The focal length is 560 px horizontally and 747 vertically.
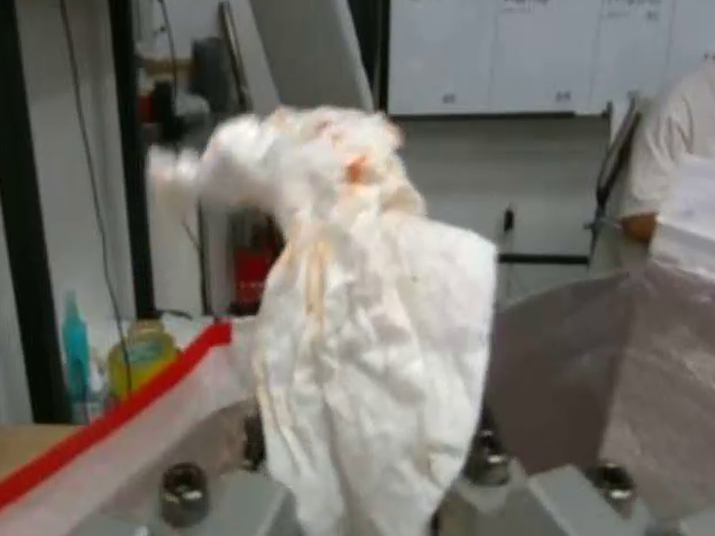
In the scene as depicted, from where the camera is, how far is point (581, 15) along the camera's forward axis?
2624 mm

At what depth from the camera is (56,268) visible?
0.972 m

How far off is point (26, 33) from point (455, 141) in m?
2.257

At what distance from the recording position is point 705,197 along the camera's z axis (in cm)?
24.2

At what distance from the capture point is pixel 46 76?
943 mm

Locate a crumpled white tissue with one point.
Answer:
(366, 372)

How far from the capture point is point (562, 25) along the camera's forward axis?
2626mm

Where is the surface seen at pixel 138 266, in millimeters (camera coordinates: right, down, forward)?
(-539, -2, 1336)

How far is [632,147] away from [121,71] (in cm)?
160.3

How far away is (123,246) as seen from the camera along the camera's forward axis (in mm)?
1290

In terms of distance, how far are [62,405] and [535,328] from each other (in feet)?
2.702

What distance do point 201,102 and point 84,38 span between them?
1.158 m

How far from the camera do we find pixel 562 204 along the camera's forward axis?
118.75 inches

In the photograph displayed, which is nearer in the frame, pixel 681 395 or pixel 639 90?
pixel 681 395

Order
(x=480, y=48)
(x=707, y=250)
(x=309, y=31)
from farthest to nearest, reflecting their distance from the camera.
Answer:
(x=480, y=48), (x=309, y=31), (x=707, y=250)

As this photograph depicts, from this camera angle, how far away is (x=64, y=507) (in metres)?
0.164

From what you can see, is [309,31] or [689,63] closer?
[309,31]

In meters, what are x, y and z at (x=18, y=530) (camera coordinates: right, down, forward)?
(-0.100, 0.058, 0.153)
